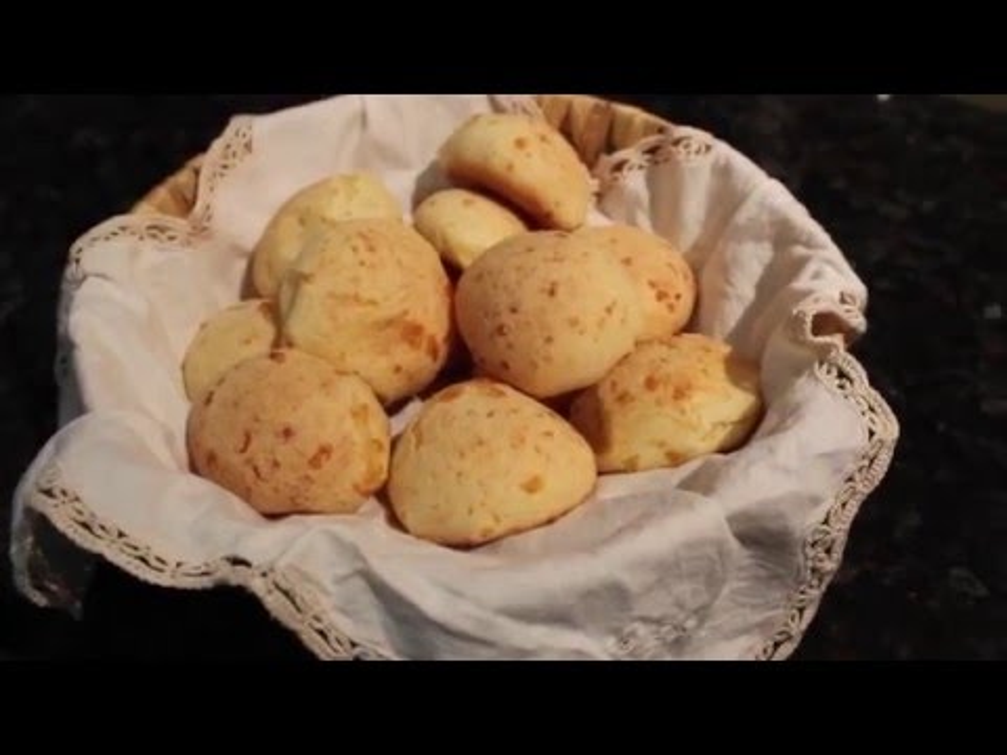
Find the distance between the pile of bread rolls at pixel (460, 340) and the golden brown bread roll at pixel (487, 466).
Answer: 8 cm
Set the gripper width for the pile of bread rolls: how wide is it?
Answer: roughly 18 cm
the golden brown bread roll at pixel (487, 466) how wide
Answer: The golden brown bread roll at pixel (487, 466): about 6 cm.
